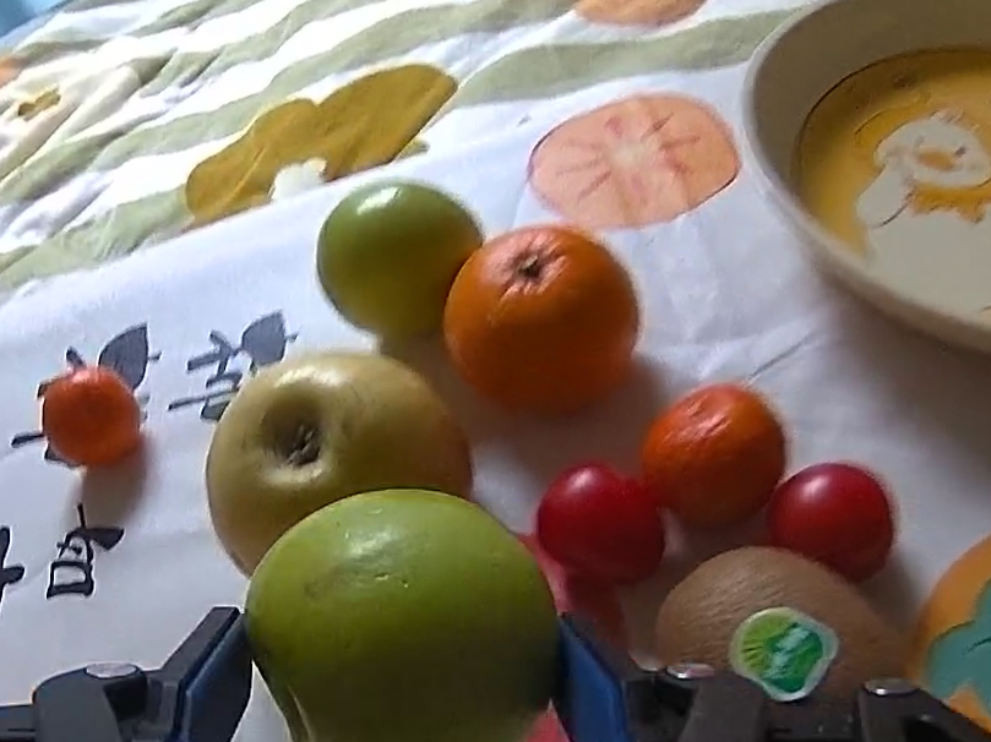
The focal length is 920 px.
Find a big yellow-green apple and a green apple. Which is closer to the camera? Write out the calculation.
Big yellow-green apple: at (333, 441), depth ≈ 22.8 cm
Green apple: at (399, 642), depth ≈ 11.8 cm
Compare the depths: 11.8 < 22.8
Closer: green apple
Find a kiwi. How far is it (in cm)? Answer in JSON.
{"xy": [773, 625], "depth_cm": 18.0}
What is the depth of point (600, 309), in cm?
25.6
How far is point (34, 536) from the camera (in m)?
0.327
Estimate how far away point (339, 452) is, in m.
0.227
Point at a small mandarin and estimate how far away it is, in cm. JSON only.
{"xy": [93, 419], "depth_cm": 32.1}
